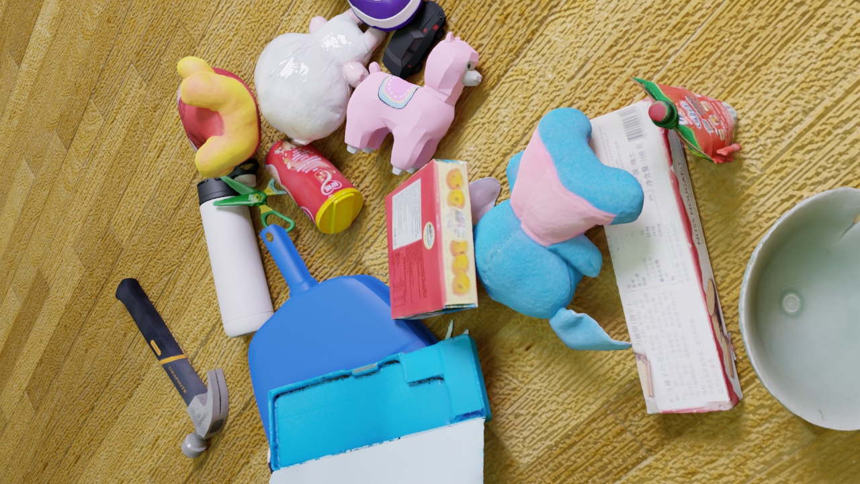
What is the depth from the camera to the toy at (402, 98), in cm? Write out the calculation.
Edge pixels: (450, 32), (374, 151)
Actual size across the line of sight ≈ 15.3 cm
Size in the image = √((450 - 374)² + (151 - 32)²) = 141 px
Focal length ≈ 620 px
Distance from the camera = focal length × actual size / size in the image = 620 × 15.3 / 141 = 67.3 cm
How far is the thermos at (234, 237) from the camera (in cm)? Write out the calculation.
Edge pixels: (235, 168), (253, 333)
Actual size across the line of sight ≈ 22.8 cm
Size in the image = √((253 - 235)² + (333 - 168)²) = 166 px
Distance from the camera = focal length × actual size / size in the image = 620 × 22.8 / 166 = 85.2 cm
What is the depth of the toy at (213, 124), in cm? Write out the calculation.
Edge pixels: (188, 56), (226, 175)
Actual size across the line of sight ≈ 16.0 cm
Size in the image = √((226 - 188)² + (175 - 56)²) = 125 px
Distance from the camera = focal length × actual size / size in the image = 620 × 16.0 / 125 = 79.4 cm
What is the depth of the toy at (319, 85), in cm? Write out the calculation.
Edge pixels: (351, 9), (287, 136)
Actual size across the line of sight ≈ 17.0 cm
Size in the image = √((351 - 287)² + (136 - 9)²) = 142 px
Distance from the camera = focal length × actual size / size in the image = 620 × 17.0 / 142 = 74.2 cm
